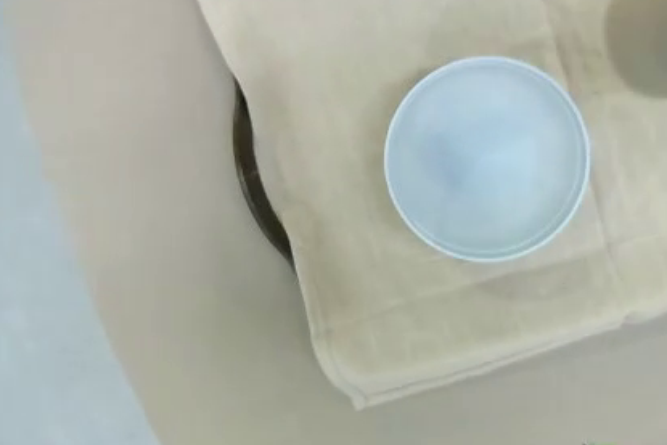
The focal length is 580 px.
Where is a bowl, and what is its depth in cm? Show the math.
Location: (486, 158)
Opposite edges: (384, 159), (590, 159)
Apparent size = 590 - 384 = 206 px
Physical size ≈ 12.1 cm
Depth = focal length * physical size / apparent size = 580 * 12.1 / 206 = 34.1 cm
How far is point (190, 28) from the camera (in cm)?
32.2
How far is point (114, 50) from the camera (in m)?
0.318
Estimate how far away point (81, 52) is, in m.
0.314
